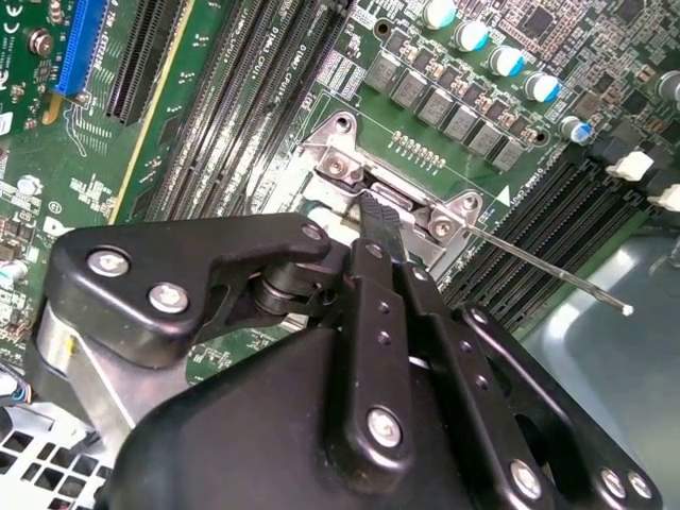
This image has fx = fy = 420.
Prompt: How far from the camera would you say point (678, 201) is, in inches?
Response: ~5.4 in

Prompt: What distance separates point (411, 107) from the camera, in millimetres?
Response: ~142 mm

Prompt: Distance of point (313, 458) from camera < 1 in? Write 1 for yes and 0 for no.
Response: 0

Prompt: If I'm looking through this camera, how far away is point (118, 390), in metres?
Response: ~0.064 m

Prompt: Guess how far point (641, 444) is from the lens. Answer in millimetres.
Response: ~129 mm

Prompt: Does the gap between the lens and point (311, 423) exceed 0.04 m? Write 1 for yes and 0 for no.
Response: 1

